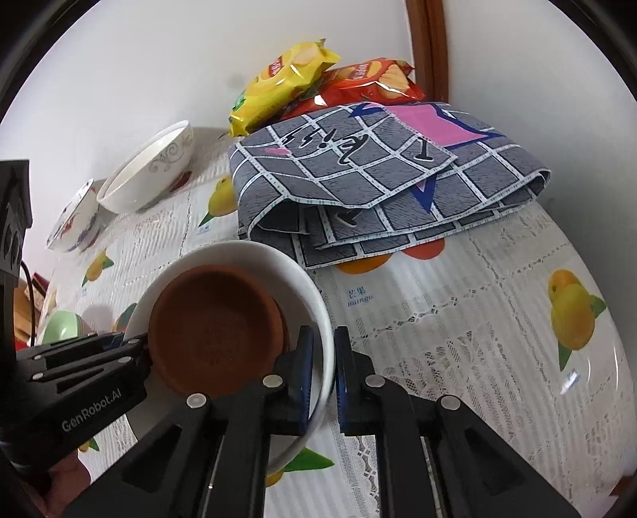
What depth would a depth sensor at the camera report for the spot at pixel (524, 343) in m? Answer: 0.115 metres.
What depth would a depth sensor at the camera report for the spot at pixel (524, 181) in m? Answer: 0.129 metres.
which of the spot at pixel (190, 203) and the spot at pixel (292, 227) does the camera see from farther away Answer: The spot at pixel (190, 203).
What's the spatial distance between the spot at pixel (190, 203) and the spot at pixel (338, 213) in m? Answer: 0.205 metres.
